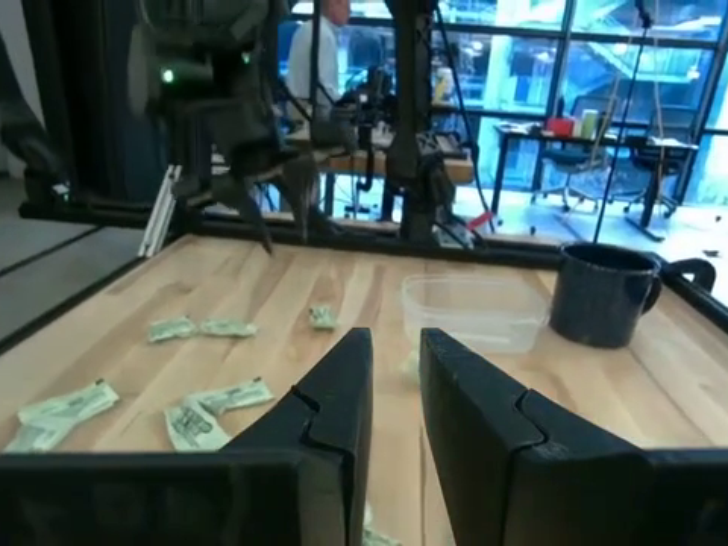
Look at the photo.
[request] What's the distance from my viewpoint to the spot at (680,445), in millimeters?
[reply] approx. 379 mm
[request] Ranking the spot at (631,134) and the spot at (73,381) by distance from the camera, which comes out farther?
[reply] the spot at (631,134)
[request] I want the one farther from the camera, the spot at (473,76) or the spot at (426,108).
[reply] the spot at (473,76)
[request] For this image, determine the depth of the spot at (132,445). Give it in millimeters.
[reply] approx. 332 mm
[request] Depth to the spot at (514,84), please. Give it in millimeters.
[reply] approx. 3900 mm
